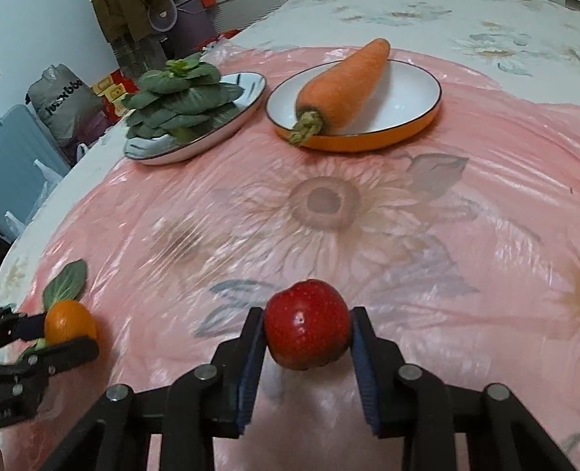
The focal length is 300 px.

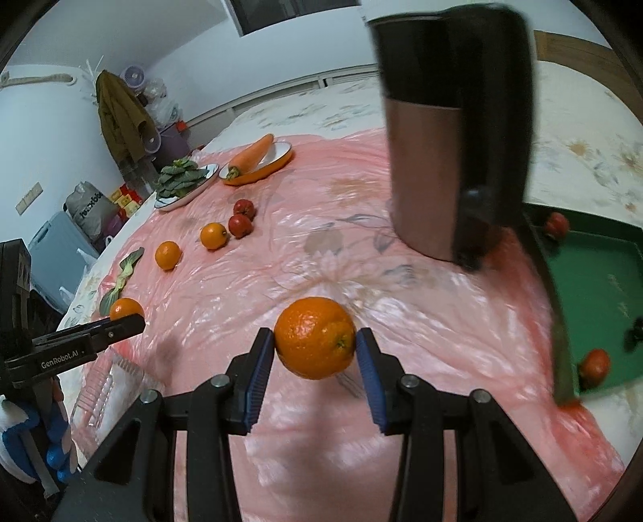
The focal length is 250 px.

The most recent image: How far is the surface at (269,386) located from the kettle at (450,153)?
23 cm.
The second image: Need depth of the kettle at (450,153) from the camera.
16 cm.
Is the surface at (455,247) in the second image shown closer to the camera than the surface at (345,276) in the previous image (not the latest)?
No.
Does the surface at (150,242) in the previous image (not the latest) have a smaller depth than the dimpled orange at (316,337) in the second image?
No.
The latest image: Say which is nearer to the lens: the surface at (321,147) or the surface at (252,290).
The surface at (252,290).
